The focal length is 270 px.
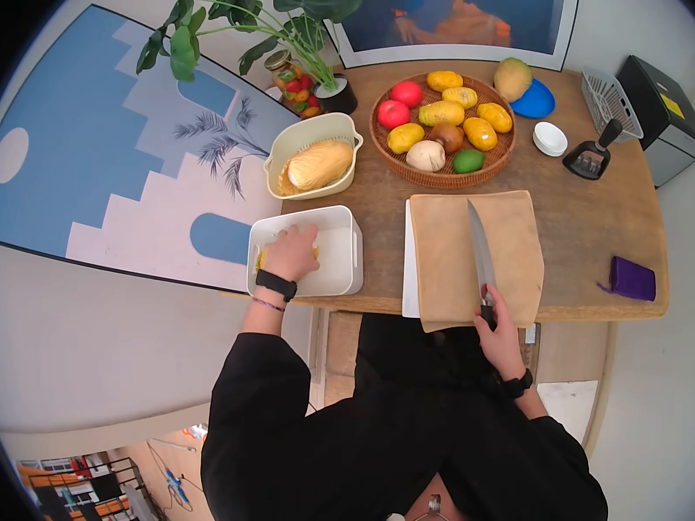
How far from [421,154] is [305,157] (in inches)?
9.92

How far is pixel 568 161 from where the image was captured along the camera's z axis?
0.435 metres

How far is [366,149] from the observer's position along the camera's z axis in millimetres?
635

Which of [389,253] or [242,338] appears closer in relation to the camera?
[242,338]

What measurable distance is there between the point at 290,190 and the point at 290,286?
1.023 feet

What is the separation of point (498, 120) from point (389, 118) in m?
0.254

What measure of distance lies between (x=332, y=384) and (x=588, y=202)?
1.305m

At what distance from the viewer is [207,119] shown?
49.3 cm

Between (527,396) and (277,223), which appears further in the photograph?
(277,223)

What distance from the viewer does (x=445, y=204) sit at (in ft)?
1.696

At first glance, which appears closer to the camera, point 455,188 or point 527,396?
point 527,396

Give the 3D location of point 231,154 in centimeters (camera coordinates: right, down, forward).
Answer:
(-27.8, -25.1, 55.3)

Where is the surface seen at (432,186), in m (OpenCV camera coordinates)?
(0.181, -0.161, 0.543)

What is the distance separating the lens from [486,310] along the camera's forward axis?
0.415 meters

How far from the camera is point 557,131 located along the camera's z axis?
433 millimetres

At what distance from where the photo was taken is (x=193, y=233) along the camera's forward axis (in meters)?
0.484

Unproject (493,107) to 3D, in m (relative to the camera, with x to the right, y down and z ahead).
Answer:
(0.331, -0.367, 0.480)

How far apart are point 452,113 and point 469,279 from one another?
37.3cm

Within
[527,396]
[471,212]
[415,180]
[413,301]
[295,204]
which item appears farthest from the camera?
[295,204]

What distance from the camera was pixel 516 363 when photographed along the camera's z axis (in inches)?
13.43

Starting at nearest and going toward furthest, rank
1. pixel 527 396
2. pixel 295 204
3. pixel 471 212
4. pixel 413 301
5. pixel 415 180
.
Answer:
1. pixel 527 396
2. pixel 471 212
3. pixel 413 301
4. pixel 415 180
5. pixel 295 204

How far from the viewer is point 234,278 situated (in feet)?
1.756

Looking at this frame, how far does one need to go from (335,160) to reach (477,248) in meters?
0.361
